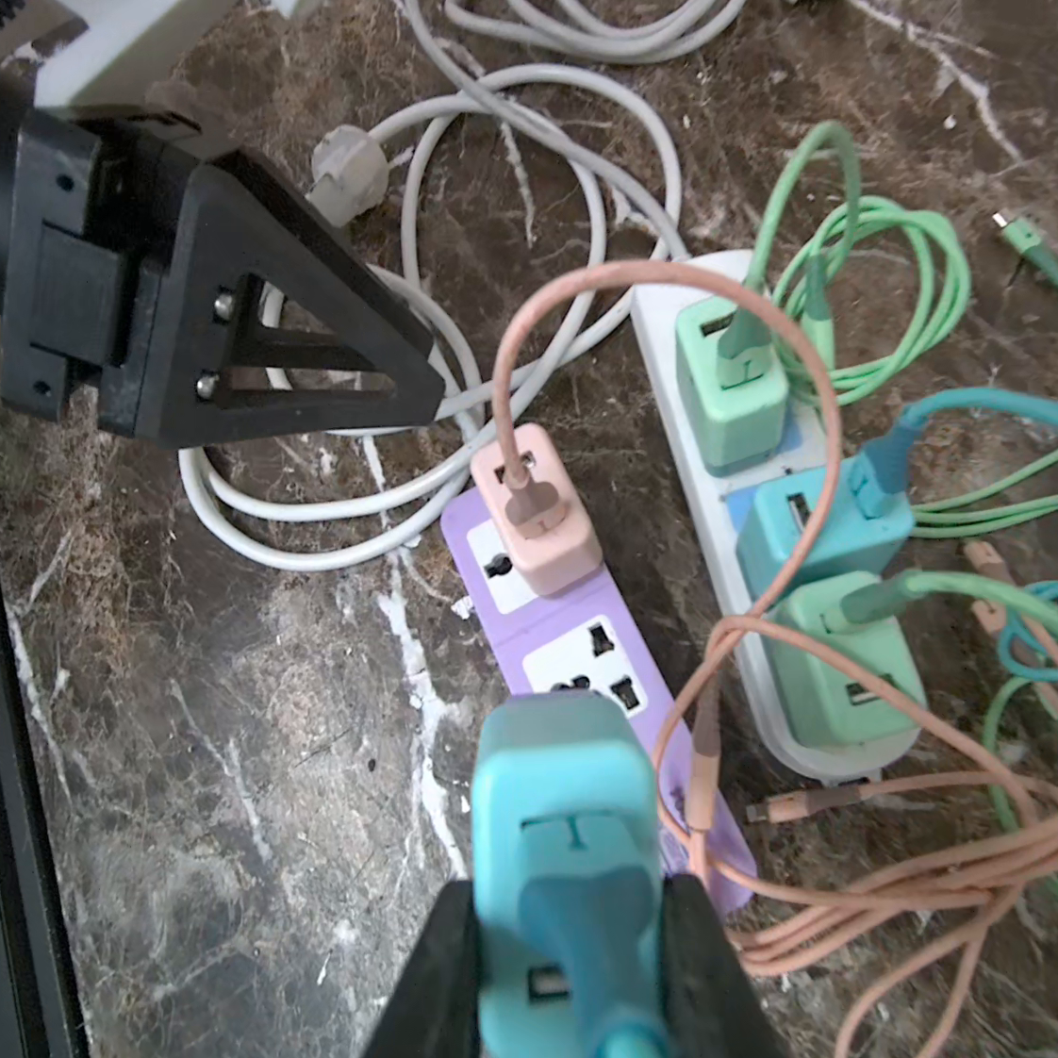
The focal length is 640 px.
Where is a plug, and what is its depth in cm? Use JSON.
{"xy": [539, 515], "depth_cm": 17.7}
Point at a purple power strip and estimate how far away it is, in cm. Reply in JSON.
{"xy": [565, 640], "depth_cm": 22.1}
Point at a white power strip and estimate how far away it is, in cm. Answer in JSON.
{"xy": [716, 495], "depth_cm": 23.0}
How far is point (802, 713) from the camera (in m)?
0.183
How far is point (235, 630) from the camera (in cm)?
27.2
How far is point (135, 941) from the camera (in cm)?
24.3
